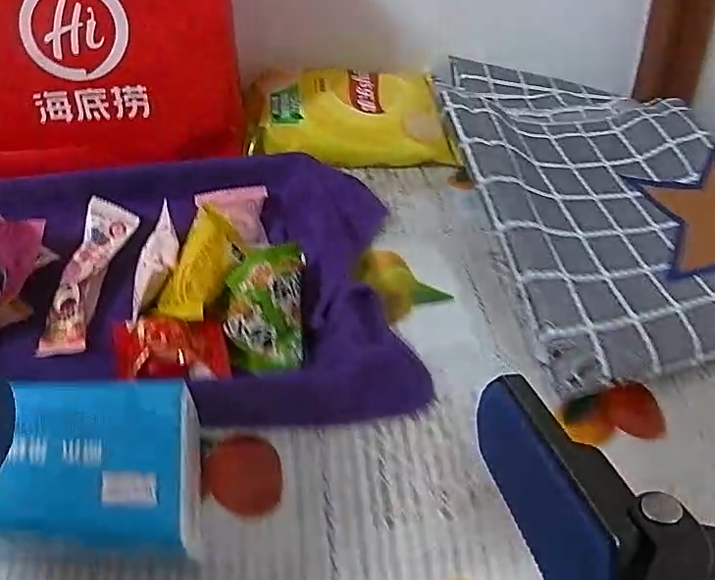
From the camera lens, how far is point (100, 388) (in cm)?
28.4

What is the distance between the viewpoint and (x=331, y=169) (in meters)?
0.458

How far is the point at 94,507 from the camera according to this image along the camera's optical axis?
0.244 m

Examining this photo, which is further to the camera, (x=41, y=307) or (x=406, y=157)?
(x=406, y=157)

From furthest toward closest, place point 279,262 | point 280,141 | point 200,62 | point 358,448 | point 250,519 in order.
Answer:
1. point 280,141
2. point 200,62
3. point 279,262
4. point 358,448
5. point 250,519

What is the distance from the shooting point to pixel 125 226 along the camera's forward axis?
16.34 inches

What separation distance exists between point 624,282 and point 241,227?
278 millimetres

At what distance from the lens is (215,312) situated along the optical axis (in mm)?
364

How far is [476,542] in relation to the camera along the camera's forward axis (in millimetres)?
304

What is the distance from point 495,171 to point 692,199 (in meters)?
0.197

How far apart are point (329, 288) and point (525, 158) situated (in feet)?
0.711

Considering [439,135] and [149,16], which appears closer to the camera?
[149,16]

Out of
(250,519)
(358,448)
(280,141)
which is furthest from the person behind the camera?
(280,141)

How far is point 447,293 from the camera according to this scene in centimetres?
42.1

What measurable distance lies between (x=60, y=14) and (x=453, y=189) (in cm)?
33.9

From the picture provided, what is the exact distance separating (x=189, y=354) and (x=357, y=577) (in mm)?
160

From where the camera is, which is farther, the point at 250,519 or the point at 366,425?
the point at 366,425

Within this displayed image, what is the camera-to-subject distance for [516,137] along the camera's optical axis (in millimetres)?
496

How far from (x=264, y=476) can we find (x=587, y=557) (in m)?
0.269

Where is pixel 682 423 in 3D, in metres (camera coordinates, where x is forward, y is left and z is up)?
(0.352, -0.217, -0.093)

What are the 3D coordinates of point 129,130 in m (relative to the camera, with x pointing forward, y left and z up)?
(0.432, 0.175, 0.123)

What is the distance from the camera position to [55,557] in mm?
273

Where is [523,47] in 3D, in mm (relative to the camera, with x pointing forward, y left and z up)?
(580, -182, 245)
